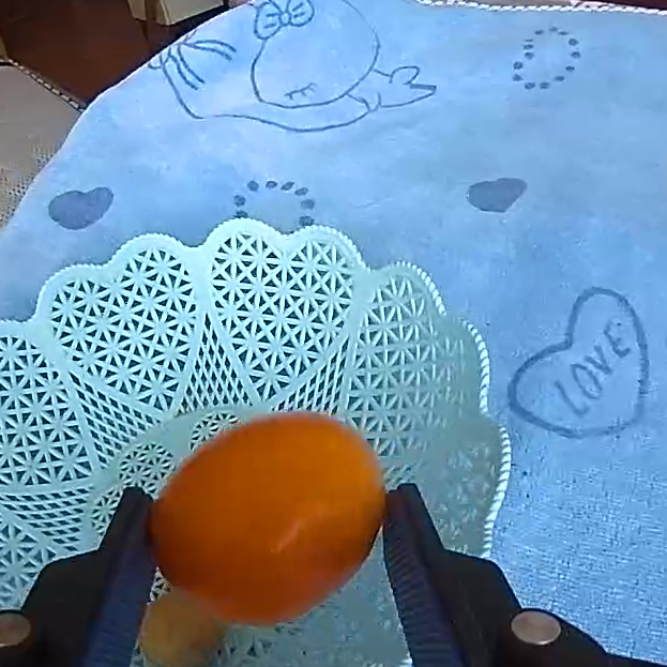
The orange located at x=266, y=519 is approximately 40 millimetres in width.
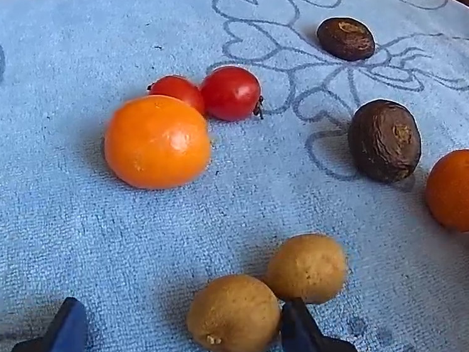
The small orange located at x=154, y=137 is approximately 40 millimetres in width.
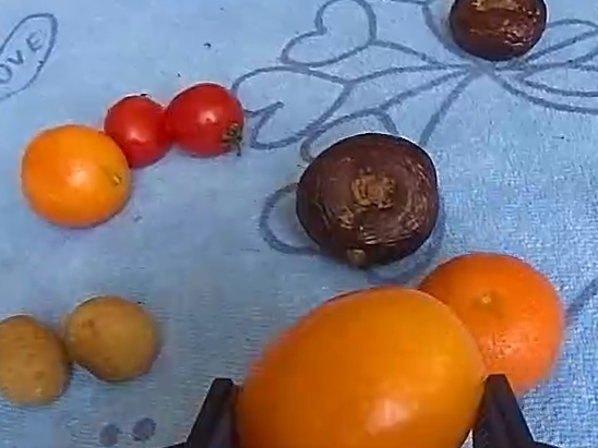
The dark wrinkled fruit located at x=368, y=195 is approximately 42 millimetres in width.
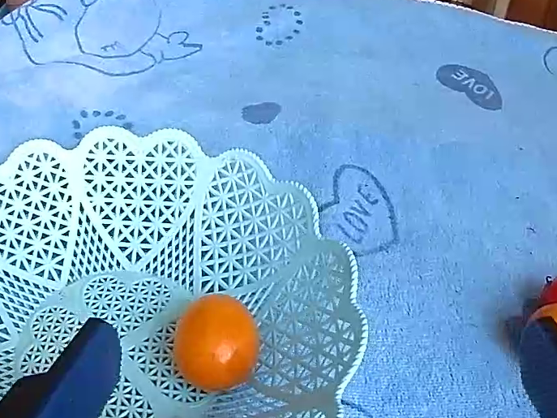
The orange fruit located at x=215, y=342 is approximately 35 millimetres in width.
